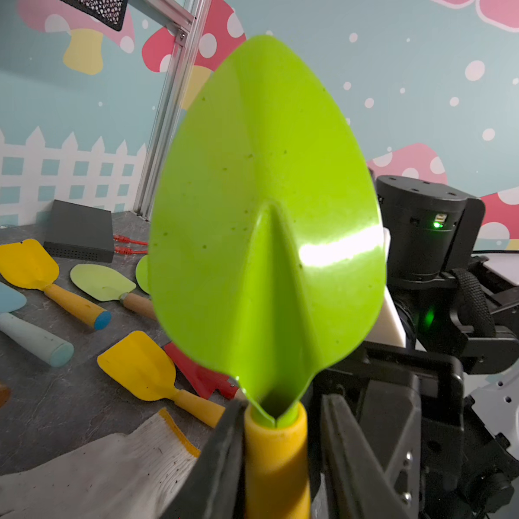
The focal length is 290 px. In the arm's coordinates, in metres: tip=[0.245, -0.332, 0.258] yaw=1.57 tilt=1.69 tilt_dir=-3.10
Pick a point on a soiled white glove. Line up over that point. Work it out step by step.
Soiled white glove: pixel (120, 478)
Going straight down, the gripper lands at: (281, 415)
Gap right in the picture: about -0.065 m
Gap up in the picture: about 0.111 m, ignoring height (the point only appears below the landing spot because of the viewpoint)
Picture right, in the arm's axes = (cos(yaw), sin(yaw)) = (cos(1.57), sin(1.57)) = (0.001, 1.000)
Picture up, in the arm's axes = (-sin(yaw), cos(yaw)) = (-1.000, 0.001)
Move = gap right * picture right + gap up * picture up = -0.065 * (0.001, 1.000) + 0.111 * (-1.000, 0.001) = (-0.111, -0.065) m
Target = tip + move = (0.245, -0.332) + (-0.111, -0.065) = (0.134, -0.397) m
Distance to move = sqrt((-0.111)^2 + (-0.065)^2) = 0.129 m
Lined up before moving (within 0.02 m)? 0.129 >= 0.02, so no
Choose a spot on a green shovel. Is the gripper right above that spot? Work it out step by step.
Green shovel: pixel (267, 273)
Going straight down, the gripper lands at: (281, 415)
Gap right in the picture: about -0.022 m
Gap up in the picture: about -0.005 m, ignoring height (the point only appears above the landing spot because of the viewpoint)
Picture right, in the arm's axes = (cos(yaw), sin(yaw)) = (cos(1.57), sin(1.57)) = (0.001, 1.000)
Picture up, in the arm's axes = (-sin(yaw), cos(yaw)) = (-1.000, 0.001)
Move = gap right * picture right + gap up * picture up = -0.022 * (0.001, 1.000) + (-0.005) * (-1.000, 0.001) = (0.005, -0.022) m
Target = tip + move = (0.245, -0.332) + (0.005, -0.022) = (0.250, -0.354) m
Distance to move = sqrt(0.005^2 + (-0.022)^2) = 0.023 m
Lined up (within 0.02 m)? 0.023 >= 0.02, so no
